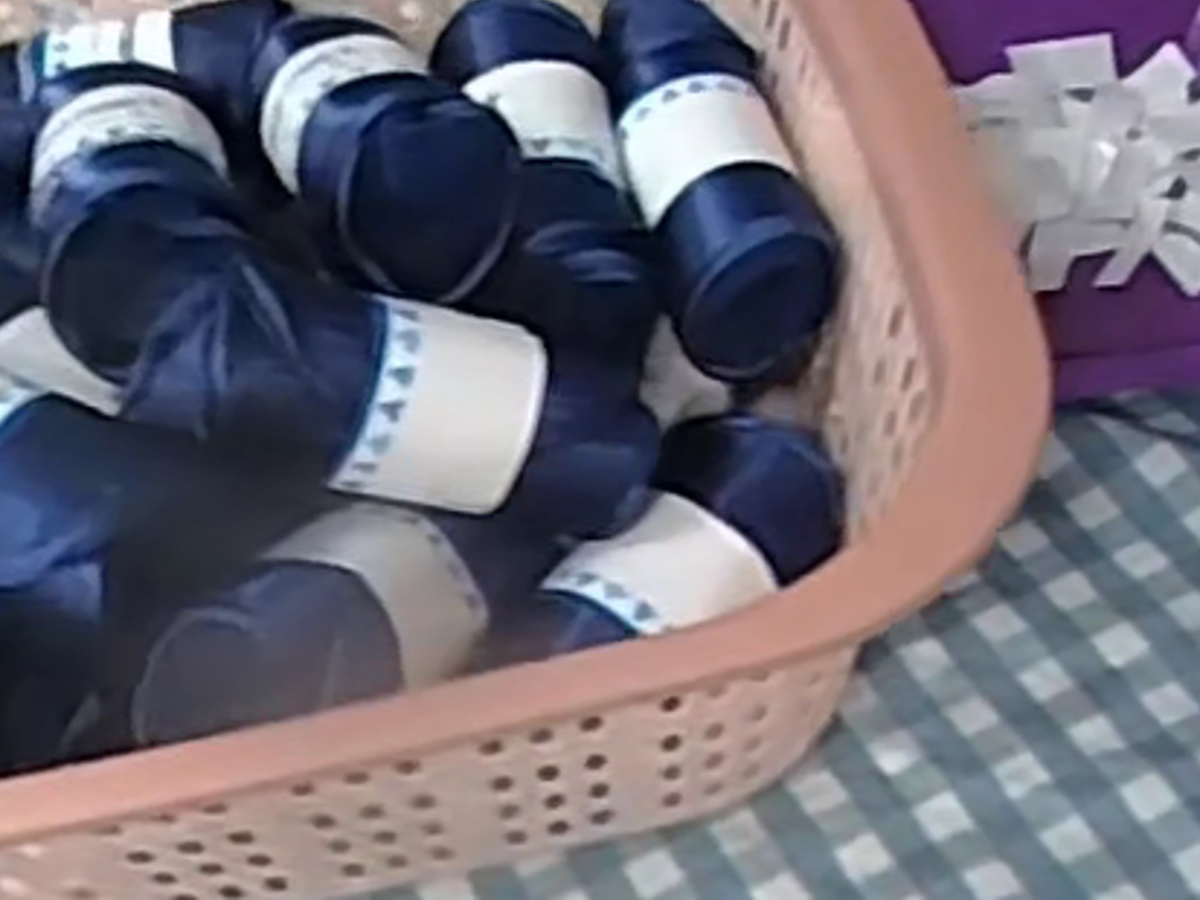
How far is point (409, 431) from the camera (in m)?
0.358
